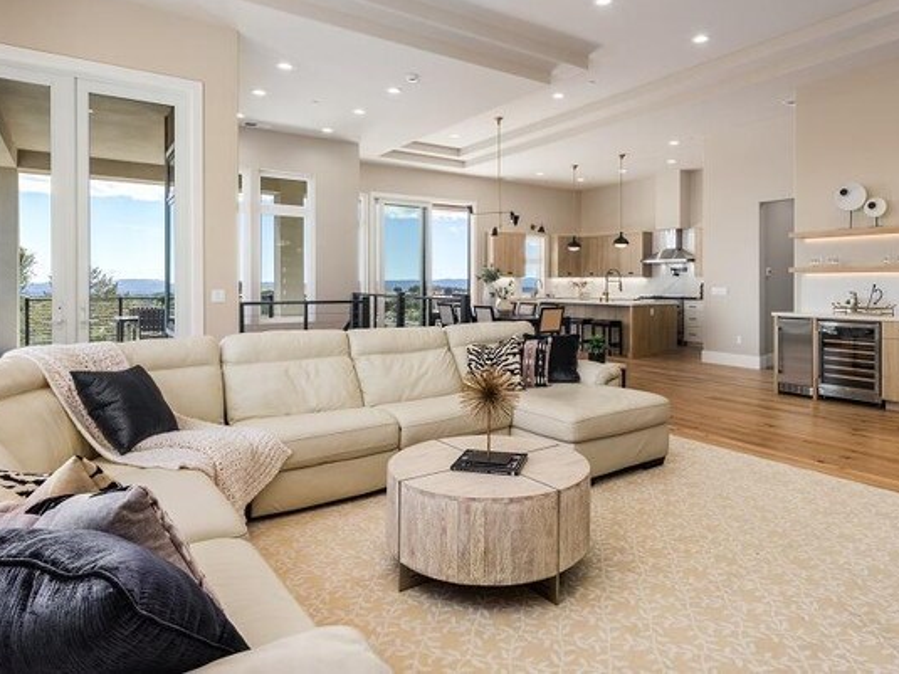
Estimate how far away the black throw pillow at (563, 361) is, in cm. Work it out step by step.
Endpoints: (563, 334), (564, 383)
Physical span: about 36.7 cm
Span in pixels = sqrt((564 - 563)^2 + (383 - 334)^2) = 49 px
Focal length: about 610 px
Depth = focal length * physical span / span in pixels = 610 * 36.7 / 49 = 456.9 cm
